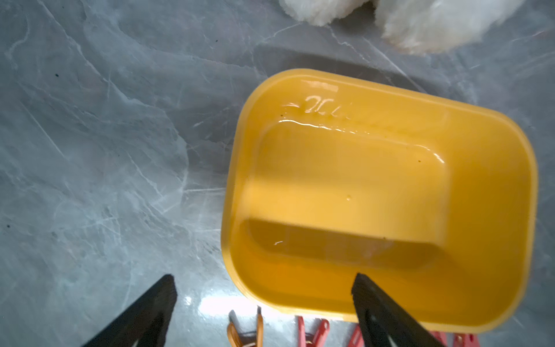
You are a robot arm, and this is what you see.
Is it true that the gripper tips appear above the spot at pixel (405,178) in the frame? no
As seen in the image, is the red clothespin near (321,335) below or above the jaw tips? below
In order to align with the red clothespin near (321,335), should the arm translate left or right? right
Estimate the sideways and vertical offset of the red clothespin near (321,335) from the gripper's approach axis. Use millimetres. 54 right; 141 down
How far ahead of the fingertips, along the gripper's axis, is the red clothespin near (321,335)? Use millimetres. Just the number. 46
